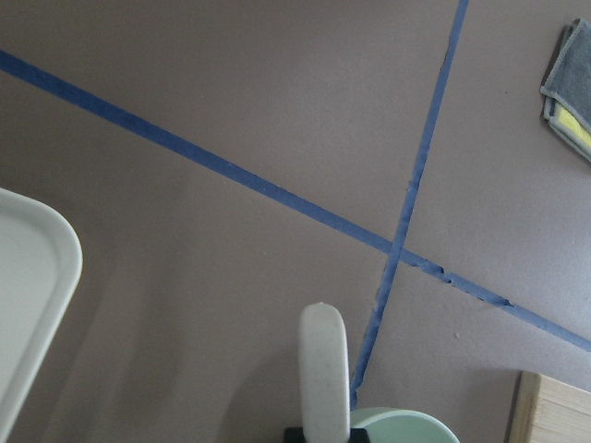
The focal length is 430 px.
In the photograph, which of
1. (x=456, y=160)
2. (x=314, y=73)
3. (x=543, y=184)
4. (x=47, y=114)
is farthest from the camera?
(x=543, y=184)

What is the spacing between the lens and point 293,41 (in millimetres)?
302

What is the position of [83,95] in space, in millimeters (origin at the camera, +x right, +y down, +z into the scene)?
(-119, -72, 240)

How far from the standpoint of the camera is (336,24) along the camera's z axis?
31.9cm

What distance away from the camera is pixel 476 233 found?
36.5cm

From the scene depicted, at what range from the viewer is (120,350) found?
0.776 ft

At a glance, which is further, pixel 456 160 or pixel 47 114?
pixel 456 160

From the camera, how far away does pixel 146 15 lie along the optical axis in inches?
10.18

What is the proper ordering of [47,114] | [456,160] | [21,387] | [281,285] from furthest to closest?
[456,160], [281,285], [47,114], [21,387]

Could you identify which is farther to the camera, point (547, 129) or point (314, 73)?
point (547, 129)

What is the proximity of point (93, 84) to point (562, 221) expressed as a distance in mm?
422

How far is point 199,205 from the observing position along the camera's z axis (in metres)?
0.263

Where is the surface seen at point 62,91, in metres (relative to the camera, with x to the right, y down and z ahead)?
(-0.128, -0.073, 0.235)

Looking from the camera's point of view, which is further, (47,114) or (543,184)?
(543,184)

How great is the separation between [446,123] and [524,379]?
0.231m

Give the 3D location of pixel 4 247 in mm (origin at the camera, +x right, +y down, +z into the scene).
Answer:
(-146, 12, 214)

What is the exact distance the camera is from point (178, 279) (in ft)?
0.832

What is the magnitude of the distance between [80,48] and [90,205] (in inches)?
3.51

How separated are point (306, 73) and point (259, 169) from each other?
8.1 cm

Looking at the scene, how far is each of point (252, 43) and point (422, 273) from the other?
210mm

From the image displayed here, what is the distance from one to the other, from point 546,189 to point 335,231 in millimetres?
241

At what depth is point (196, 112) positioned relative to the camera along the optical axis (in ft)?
0.875

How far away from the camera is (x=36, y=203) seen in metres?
0.215
